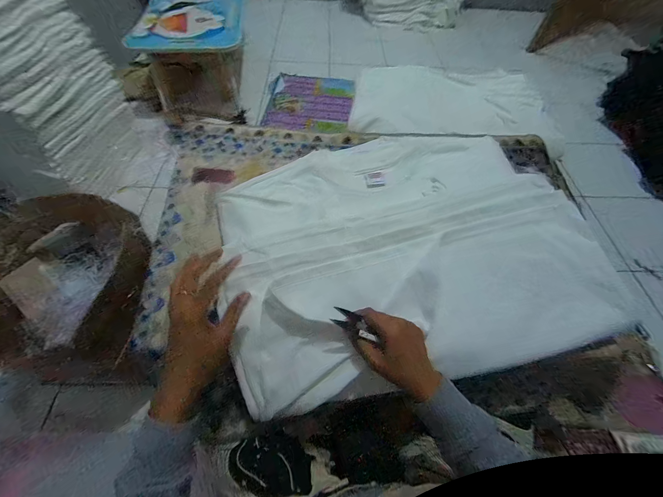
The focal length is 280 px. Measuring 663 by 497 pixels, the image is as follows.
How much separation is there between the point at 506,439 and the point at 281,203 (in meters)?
0.541

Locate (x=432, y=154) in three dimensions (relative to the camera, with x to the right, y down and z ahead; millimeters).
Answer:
(192, -178, 530)

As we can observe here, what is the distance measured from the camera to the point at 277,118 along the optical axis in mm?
1244

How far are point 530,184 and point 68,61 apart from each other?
3.852 feet

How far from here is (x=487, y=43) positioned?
5.556 feet

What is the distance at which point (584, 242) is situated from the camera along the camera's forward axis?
0.439 metres

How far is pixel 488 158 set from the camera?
522 mm

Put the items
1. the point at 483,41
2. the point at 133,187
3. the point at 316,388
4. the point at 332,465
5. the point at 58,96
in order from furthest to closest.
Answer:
the point at 483,41
the point at 133,187
the point at 58,96
the point at 332,465
the point at 316,388

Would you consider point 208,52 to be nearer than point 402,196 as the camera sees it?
No

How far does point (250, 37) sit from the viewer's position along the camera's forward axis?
1481 millimetres

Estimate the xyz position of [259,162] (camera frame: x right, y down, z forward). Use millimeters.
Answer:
(-136, -164, 529)

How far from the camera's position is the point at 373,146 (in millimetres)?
539

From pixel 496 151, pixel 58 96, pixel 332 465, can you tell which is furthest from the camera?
pixel 58 96

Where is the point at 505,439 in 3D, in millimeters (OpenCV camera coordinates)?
(288, 316, 463)

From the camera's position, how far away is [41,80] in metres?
0.708

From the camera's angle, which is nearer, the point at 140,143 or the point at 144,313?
the point at 144,313

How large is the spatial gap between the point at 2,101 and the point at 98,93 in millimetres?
265

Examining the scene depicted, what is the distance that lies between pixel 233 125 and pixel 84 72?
2.082 feet

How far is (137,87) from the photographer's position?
1164mm

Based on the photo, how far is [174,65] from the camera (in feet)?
3.685

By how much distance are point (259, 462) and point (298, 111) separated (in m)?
1.258

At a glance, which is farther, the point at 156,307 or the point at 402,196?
the point at 402,196

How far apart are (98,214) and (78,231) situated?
5.1 centimetres
